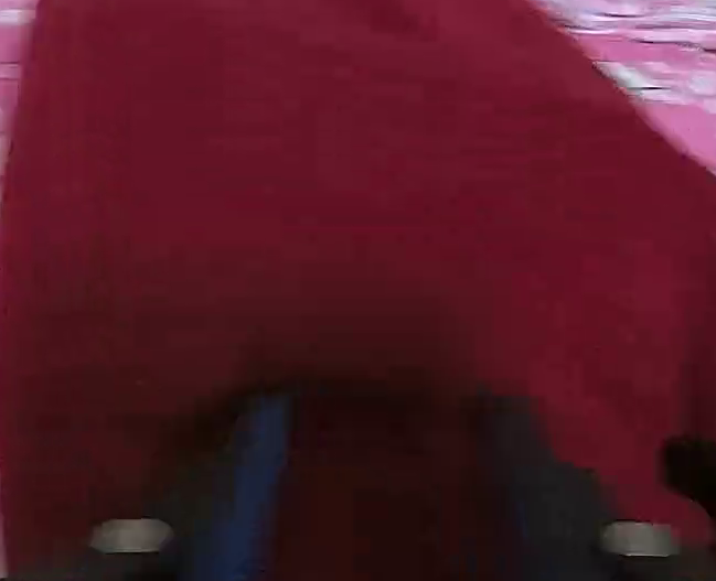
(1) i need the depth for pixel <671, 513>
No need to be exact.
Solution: 0.15 m
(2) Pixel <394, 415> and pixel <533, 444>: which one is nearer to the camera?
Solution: Pixel <533, 444>
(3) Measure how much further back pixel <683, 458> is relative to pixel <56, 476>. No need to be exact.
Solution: 0.04 m
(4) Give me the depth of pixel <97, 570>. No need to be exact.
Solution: 0.07 m
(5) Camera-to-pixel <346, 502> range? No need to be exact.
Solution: 0.13 m
